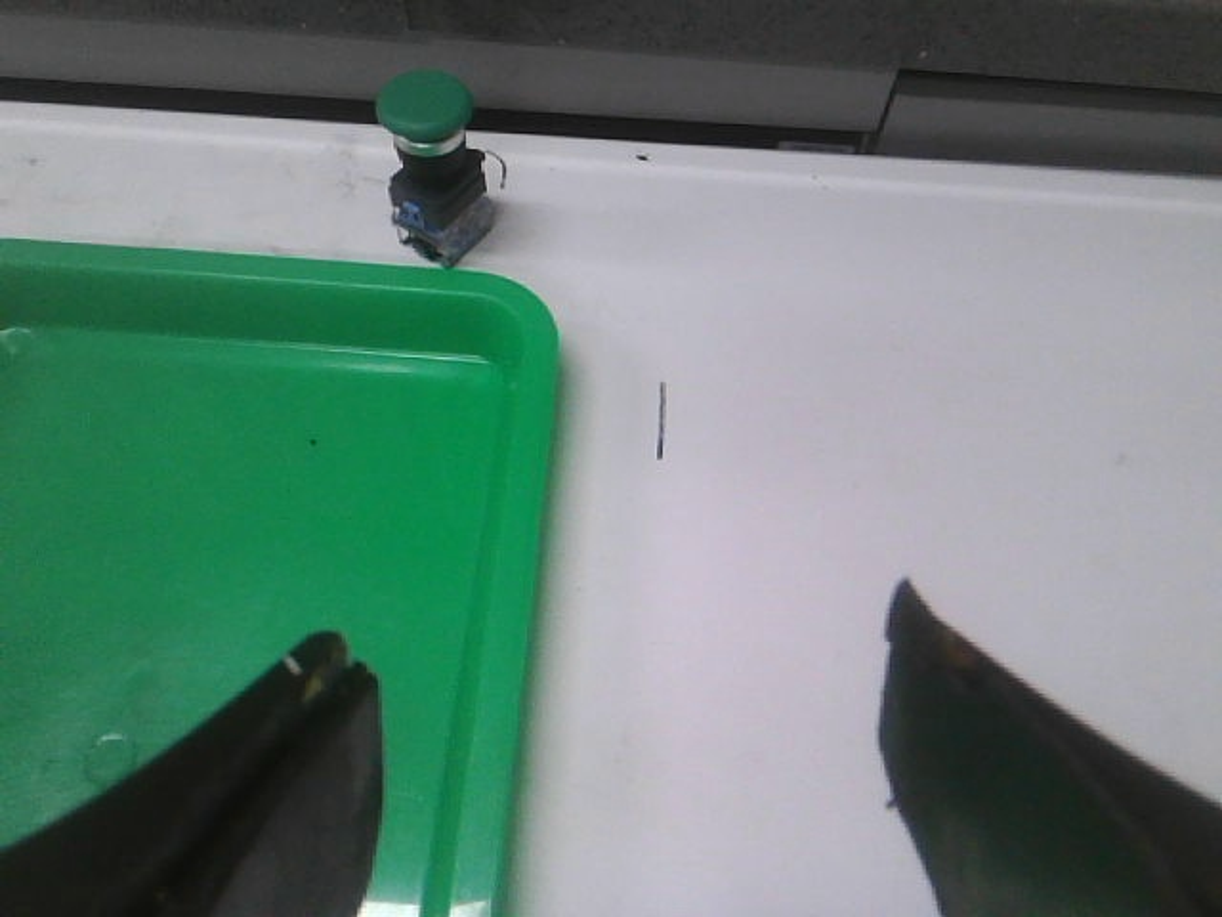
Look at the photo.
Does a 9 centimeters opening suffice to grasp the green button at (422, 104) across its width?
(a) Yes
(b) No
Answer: (a) Yes
